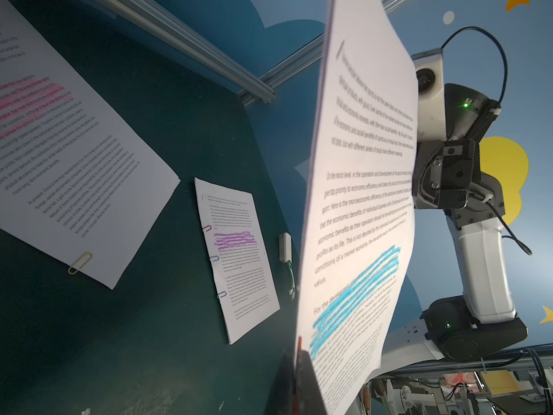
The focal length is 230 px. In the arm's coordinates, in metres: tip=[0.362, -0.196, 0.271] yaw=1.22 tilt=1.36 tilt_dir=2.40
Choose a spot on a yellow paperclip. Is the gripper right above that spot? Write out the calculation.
Yellow paperclip: pixel (70, 268)
Going straight down, the gripper lands at: (28, 389)
Gap right in the picture: about -0.020 m, after correcting for the viewing angle (in raw pixels, the point is right of the landing spot)
Gap up in the picture: about 0.098 m
Picture right, in the arm's axes = (cos(yaw), sin(yaw)) = (cos(1.22), sin(1.22)) = (0.344, 0.939)
Picture up, in the arm's axes = (-sin(yaw), cos(yaw)) = (-0.939, 0.344)
Move = gap right * picture right + gap up * picture up = -0.020 * (0.344, 0.939) + 0.098 * (-0.939, 0.344) = (-0.099, 0.015) m
New position = tip + move = (0.362, -0.196) + (-0.099, 0.015) = (0.263, -0.181) m
Distance to move = sqrt((-0.099)^2 + 0.015^2) = 0.100 m
Lined up (within 0.02 m)? 0.100 >= 0.02, so no
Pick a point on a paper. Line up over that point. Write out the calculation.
Paper: pixel (68, 180)
Going straight down, the gripper lands at: (28, 389)
Gap right in the picture: about -0.064 m, after correcting for the viewing angle (in raw pixels, the point is right of the landing spot)
Gap up in the picture: about 0.182 m
Picture right, in the arm's axes = (cos(yaw), sin(yaw)) = (cos(1.22), sin(1.22)) = (0.344, 0.939)
Picture up, in the arm's axes = (-sin(yaw), cos(yaw)) = (-0.939, 0.344)
Move = gap right * picture right + gap up * picture up = -0.064 * (0.344, 0.939) + 0.182 * (-0.939, 0.344) = (-0.193, 0.003) m
New position = tip + move = (0.362, -0.196) + (-0.193, 0.003) = (0.169, -0.193) m
Distance to move = sqrt((-0.193)^2 + 0.003^2) = 0.193 m
Lined up already (within 0.02 m)? 0.193 >= 0.02, so no
